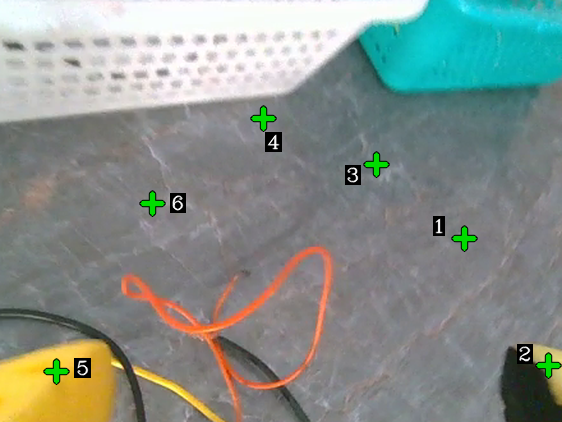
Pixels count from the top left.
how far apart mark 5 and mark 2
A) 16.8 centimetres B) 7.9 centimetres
B

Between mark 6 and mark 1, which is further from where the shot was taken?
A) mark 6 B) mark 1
B

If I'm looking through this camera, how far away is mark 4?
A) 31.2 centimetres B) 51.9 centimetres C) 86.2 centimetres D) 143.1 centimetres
A

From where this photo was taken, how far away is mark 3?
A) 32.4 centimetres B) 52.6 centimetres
A

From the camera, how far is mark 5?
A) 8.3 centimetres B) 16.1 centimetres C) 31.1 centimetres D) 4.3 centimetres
A

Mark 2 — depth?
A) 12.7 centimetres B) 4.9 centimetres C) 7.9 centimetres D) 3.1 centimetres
C

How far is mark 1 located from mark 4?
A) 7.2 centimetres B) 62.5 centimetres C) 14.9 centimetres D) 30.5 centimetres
C

